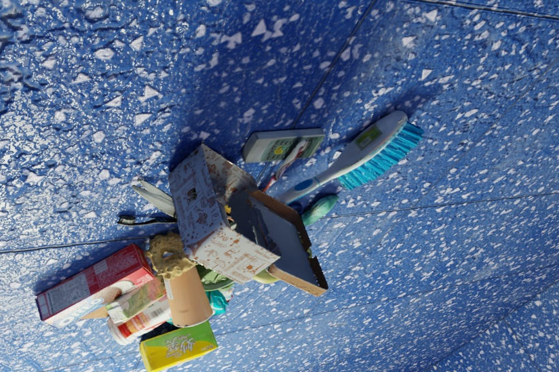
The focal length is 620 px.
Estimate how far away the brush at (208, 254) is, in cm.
109.1
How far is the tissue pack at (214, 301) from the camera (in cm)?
132.2
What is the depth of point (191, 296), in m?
1.107
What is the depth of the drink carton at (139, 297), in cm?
115.3
